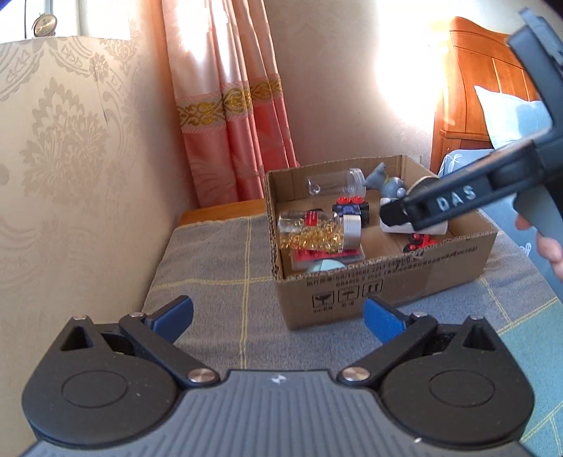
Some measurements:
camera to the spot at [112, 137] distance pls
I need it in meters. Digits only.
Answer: 0.28
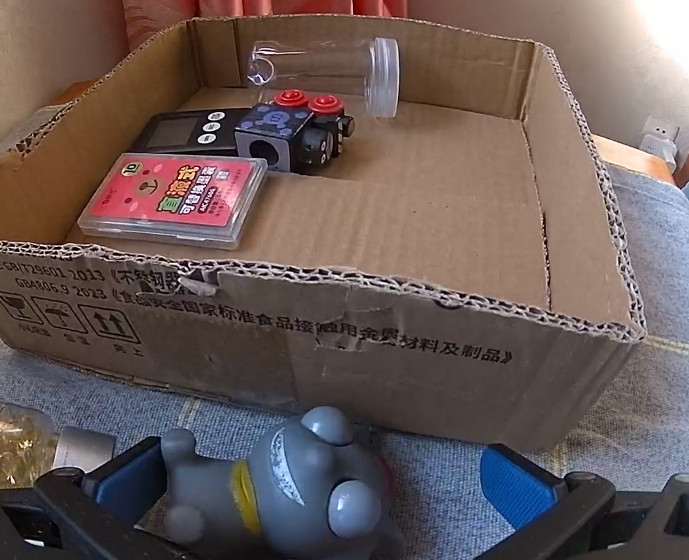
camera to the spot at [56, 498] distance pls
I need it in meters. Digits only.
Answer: 0.07
